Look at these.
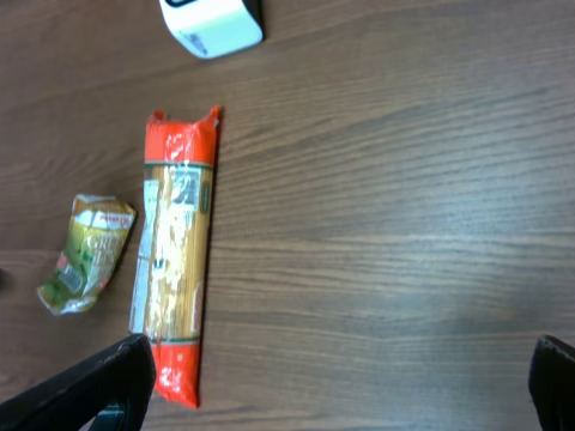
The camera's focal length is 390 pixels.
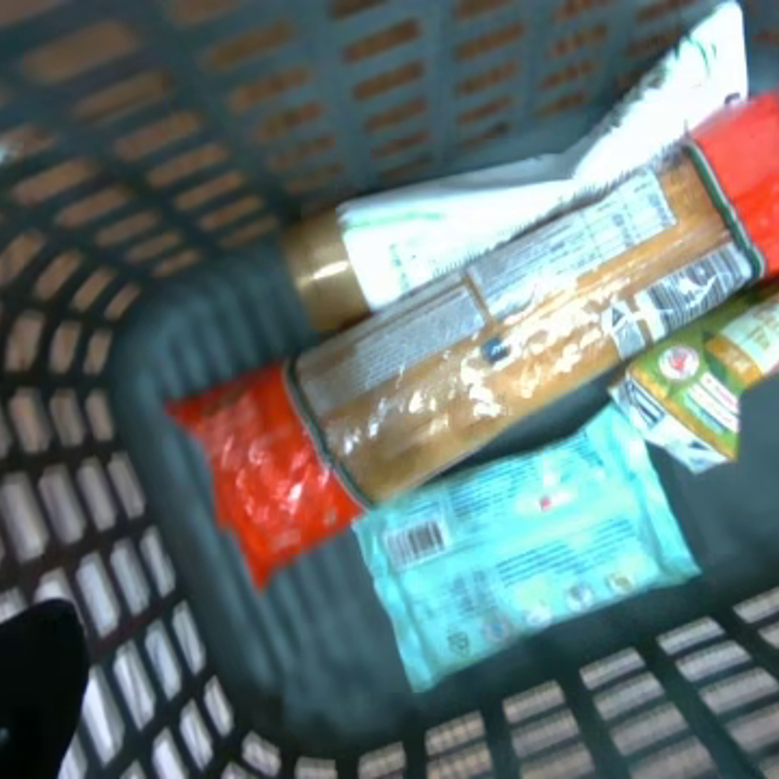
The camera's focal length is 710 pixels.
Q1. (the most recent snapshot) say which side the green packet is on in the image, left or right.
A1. right

